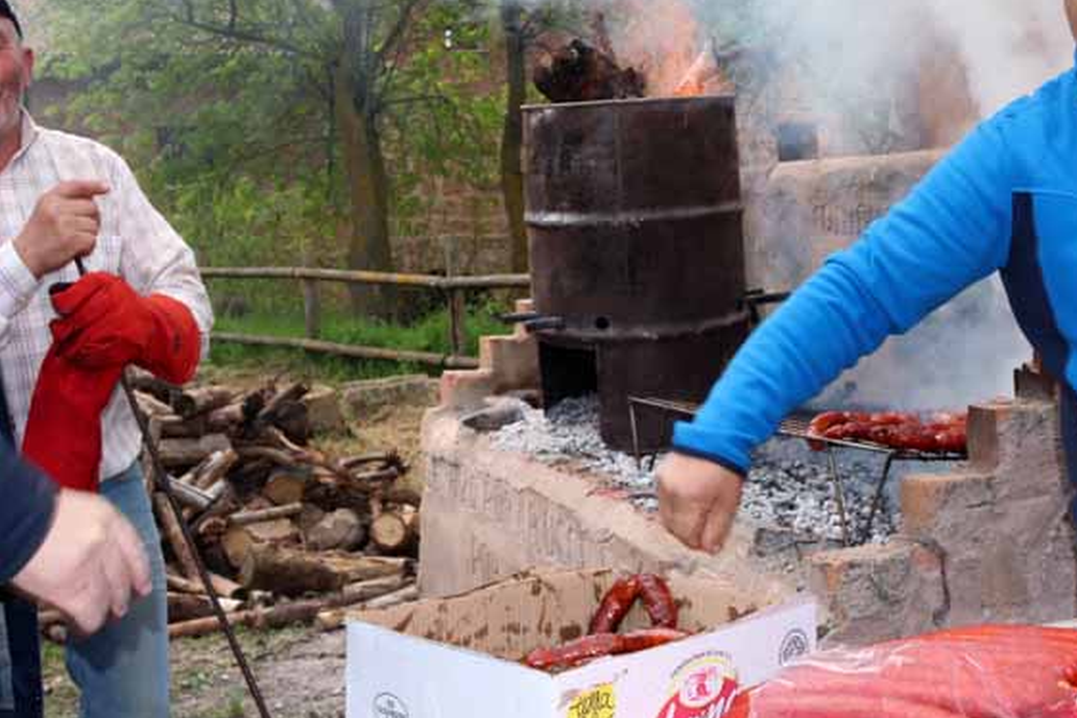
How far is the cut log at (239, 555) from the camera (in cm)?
708.6
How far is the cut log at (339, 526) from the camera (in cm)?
752.0
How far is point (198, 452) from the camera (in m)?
8.156
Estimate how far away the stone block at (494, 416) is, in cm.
652.3
